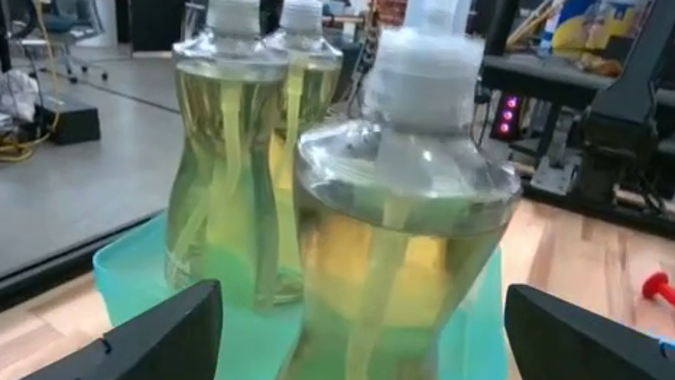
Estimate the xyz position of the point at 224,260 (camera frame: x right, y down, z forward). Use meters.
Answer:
(-0.067, 0.042, 0.276)

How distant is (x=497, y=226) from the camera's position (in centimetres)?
11.9

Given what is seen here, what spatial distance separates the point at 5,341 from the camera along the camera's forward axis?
0.976 feet

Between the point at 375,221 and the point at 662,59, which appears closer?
the point at 375,221

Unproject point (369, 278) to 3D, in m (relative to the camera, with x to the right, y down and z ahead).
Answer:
(0.008, 0.023, 0.120)

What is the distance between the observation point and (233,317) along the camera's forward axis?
0.27 metres

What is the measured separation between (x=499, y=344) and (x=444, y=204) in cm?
21.0

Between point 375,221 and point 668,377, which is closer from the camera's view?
point 668,377

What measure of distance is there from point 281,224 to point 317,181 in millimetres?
178

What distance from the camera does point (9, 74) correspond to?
2683 mm

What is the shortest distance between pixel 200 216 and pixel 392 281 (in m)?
0.18

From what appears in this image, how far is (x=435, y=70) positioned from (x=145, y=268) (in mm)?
280

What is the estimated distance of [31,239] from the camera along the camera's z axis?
5.519 feet

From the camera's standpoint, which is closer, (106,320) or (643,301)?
(106,320)

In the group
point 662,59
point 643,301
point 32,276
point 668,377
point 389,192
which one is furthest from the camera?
point 662,59

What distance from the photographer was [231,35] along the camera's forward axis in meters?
0.25

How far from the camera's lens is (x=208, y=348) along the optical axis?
0.09 metres

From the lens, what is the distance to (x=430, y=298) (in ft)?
0.41

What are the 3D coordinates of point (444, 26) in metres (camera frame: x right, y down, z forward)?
(0.025, -0.038, 0.112)

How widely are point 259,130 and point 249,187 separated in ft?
0.11

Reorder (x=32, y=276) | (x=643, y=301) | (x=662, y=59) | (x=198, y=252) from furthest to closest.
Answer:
(x=662, y=59) → (x=643, y=301) → (x=32, y=276) → (x=198, y=252)

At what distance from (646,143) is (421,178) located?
0.62 metres

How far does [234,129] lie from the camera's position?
25.2 cm
